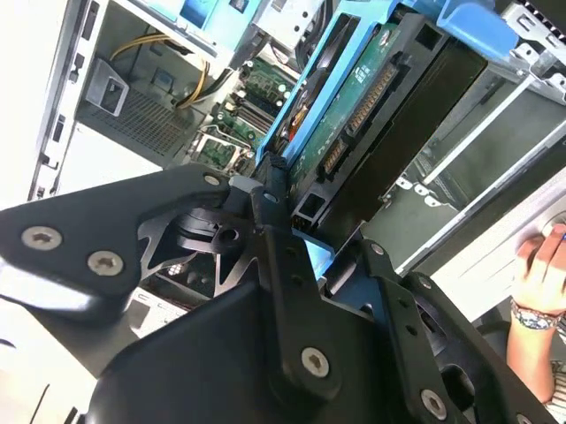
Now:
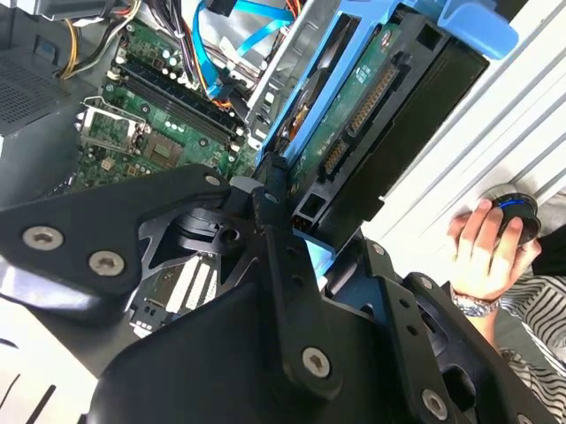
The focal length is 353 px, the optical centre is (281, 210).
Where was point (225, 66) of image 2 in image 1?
hidden
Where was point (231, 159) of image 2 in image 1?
hidden
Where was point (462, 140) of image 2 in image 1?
hidden
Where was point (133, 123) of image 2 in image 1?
[238, 148]
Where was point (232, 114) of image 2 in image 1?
hidden
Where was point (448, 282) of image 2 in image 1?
[510, 296]
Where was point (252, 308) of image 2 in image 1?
on the gripper
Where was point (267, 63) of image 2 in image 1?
hidden
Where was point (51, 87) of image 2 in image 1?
[174, 116]
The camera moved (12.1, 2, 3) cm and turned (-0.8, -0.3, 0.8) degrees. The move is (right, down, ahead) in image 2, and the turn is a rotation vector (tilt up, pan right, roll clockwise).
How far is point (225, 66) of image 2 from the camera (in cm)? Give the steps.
Same point in image 1: hidden, so can't triangulate
Estimated depth ≈ 33.1 cm
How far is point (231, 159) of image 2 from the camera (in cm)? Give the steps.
Same point in image 1: hidden, so can't triangulate
Estimated depth ≈ 42.7 cm
